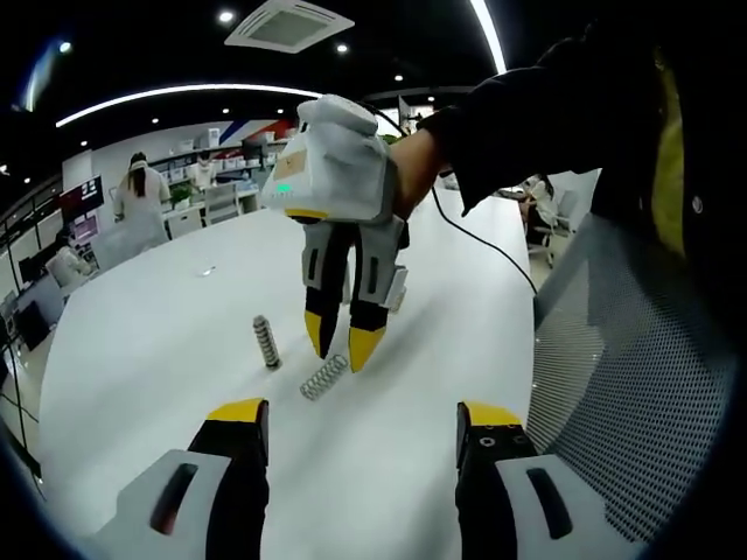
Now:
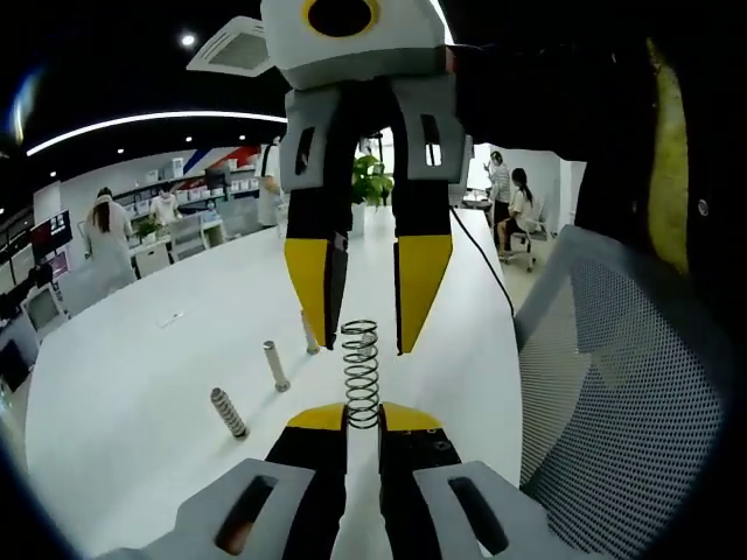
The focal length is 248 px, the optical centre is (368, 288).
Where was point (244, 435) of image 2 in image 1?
[276, 366]
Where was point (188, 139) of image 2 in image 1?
[225, 111]
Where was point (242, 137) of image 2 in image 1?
[280, 110]
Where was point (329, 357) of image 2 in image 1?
hidden
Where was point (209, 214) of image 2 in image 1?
[244, 183]
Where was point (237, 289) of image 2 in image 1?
[275, 248]
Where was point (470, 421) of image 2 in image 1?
[486, 373]
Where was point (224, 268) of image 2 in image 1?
[262, 230]
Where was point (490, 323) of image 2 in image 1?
[512, 296]
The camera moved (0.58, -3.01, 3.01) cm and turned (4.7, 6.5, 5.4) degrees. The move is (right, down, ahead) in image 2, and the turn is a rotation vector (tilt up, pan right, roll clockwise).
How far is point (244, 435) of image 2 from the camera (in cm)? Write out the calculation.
In image 1: (276, 366)
Lens distortion: too large to triangulate
Depth by eye ≈ 17.8 cm
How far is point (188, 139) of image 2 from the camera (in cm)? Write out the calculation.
In image 1: (225, 111)
Lens distortion: too large to triangulate
Depth by eye ≈ 358.1 cm
